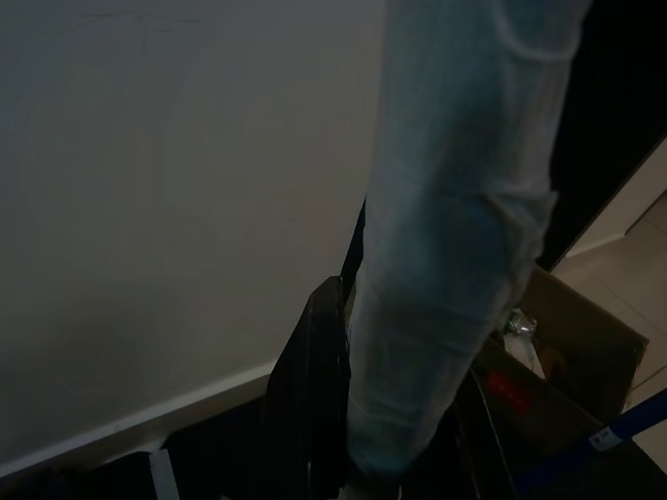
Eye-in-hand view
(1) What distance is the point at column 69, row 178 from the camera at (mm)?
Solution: 327 mm
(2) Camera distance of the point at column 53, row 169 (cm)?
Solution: 31.6 cm
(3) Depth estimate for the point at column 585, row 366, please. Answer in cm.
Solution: 94.3 cm
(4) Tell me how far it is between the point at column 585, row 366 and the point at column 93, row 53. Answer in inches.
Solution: 41.5 in
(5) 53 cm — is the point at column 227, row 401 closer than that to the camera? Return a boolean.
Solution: false
